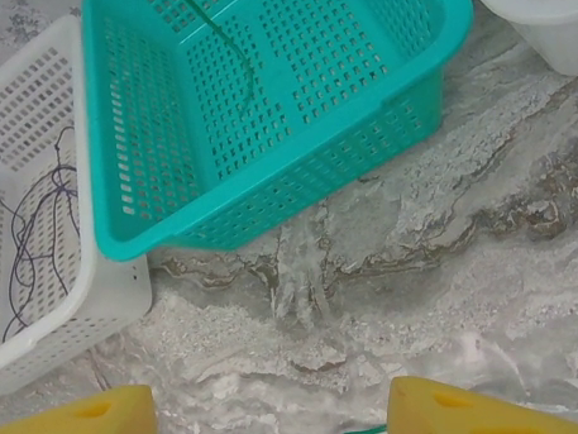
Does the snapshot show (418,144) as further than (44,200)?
No

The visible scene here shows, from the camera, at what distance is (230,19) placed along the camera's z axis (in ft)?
1.694

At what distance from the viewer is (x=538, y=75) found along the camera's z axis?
1.072ft

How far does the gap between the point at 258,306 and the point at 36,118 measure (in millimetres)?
381

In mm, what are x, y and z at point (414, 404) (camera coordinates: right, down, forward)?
(20, 30, 80)

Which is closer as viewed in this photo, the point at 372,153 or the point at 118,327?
the point at 372,153

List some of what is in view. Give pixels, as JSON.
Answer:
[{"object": "teal basket", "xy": [277, 185]}]

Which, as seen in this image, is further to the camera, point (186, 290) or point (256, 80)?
point (256, 80)

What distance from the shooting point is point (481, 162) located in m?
0.323

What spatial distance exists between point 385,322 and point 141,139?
0.797ft

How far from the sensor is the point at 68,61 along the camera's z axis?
0.521 metres

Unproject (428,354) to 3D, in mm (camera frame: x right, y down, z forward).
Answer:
(81, 81, 293)

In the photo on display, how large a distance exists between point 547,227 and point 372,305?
0.112 m

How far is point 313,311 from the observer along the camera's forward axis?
341 mm

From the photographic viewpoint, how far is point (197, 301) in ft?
1.296

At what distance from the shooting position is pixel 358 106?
0.255 meters

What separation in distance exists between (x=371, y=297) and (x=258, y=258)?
3.87 inches

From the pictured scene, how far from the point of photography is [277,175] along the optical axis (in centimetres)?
26.9
